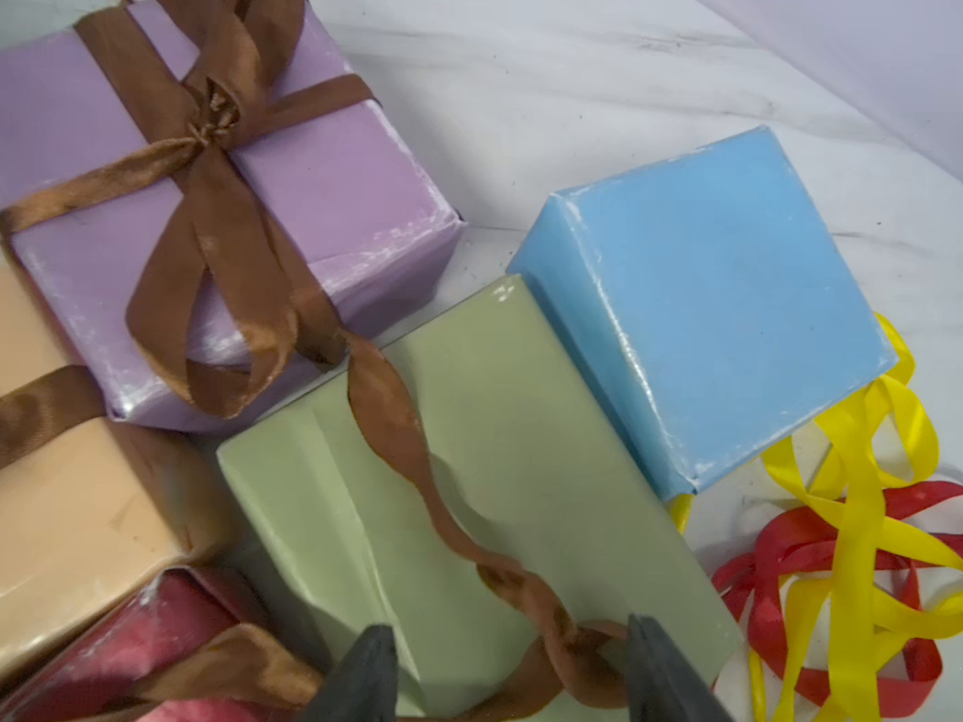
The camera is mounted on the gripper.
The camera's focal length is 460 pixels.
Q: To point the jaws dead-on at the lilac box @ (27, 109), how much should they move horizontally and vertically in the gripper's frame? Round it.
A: It's 17 cm to the left and 10 cm up.
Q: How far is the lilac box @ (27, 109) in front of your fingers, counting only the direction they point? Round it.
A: That'd be 12 cm.
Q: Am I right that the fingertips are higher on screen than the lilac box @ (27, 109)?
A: No.
